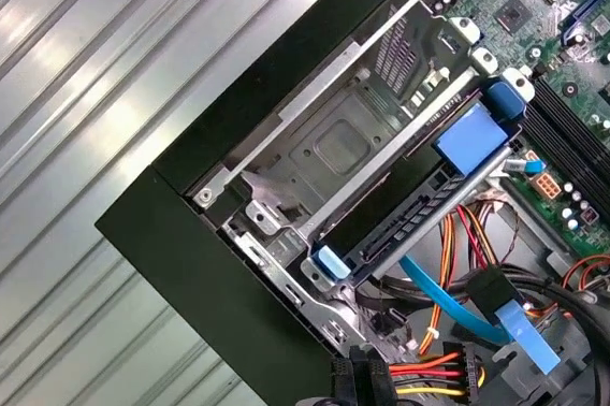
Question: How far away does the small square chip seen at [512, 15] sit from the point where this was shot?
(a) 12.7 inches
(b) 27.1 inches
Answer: (a)

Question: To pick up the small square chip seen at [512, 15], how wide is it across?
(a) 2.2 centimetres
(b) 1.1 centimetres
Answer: (a)

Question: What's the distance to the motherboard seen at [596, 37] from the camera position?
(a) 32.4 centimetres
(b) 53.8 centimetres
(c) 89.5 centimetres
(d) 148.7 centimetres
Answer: (a)

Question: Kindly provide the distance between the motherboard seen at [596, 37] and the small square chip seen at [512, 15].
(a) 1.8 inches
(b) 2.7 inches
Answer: (b)

